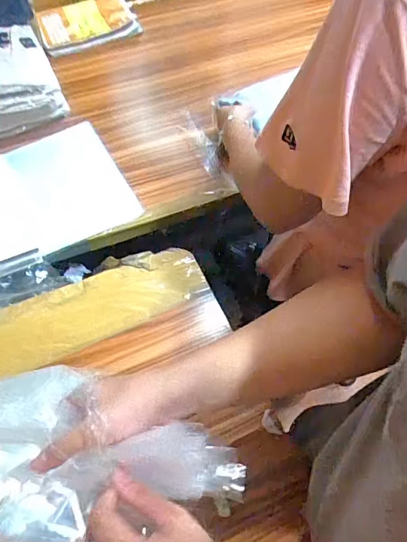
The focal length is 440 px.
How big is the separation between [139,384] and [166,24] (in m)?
0.826

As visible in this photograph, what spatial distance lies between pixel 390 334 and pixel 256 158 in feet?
0.694

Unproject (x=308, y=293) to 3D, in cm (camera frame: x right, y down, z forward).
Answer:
(10.1, 2.2, 42.6)

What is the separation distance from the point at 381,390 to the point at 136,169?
1.754 ft

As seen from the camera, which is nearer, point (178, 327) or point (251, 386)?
point (251, 386)

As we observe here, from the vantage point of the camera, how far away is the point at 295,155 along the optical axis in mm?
423

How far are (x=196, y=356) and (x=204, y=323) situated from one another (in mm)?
185

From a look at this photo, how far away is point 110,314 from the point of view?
592 mm

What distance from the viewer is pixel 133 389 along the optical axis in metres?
0.392

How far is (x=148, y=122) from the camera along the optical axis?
790 mm

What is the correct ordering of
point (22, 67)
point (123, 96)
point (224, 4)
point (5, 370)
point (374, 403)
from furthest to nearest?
point (224, 4)
point (123, 96)
point (22, 67)
point (5, 370)
point (374, 403)

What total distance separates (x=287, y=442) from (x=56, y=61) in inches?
30.81

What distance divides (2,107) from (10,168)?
9.5 cm

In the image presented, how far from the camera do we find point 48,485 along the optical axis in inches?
13.98

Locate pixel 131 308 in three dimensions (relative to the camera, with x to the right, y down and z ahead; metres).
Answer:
(-0.099, 0.051, 0.598)

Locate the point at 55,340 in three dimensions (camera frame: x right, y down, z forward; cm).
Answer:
(-19.4, 9.1, 57.0)

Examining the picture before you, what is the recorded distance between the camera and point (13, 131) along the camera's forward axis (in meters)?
0.745

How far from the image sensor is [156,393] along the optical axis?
1.275ft

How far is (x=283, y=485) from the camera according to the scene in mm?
497

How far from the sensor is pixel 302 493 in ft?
1.615

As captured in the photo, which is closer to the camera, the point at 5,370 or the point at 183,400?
the point at 183,400

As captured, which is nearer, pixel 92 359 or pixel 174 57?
pixel 92 359

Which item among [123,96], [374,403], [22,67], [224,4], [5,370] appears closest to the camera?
[374,403]
